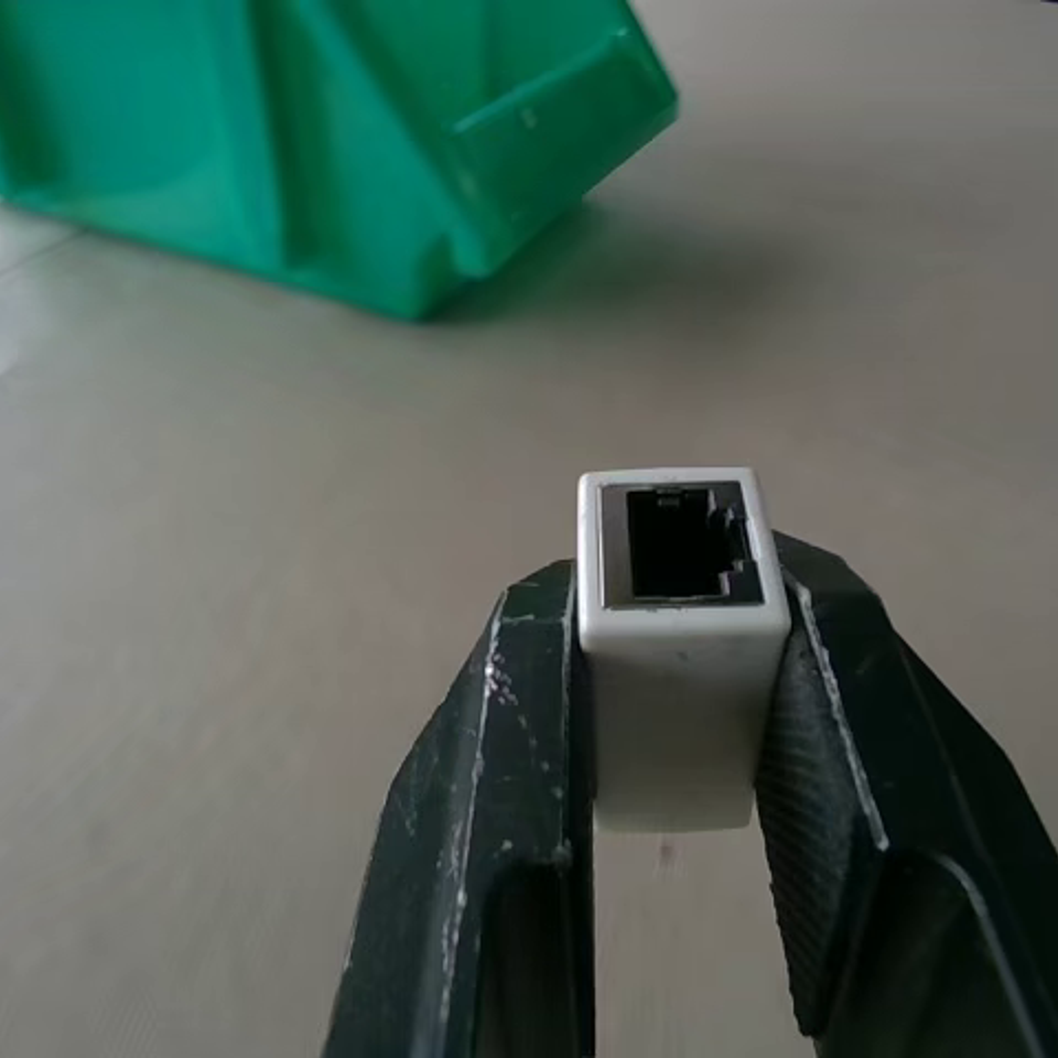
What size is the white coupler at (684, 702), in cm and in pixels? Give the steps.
Physical size ≈ 3.6 cm
Edge pixels: (684, 468), (684, 829)
Size in pixels = 829 − 468 = 361 px
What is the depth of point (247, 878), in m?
0.111
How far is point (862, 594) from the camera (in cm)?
7.5
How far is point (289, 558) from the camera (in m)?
0.152
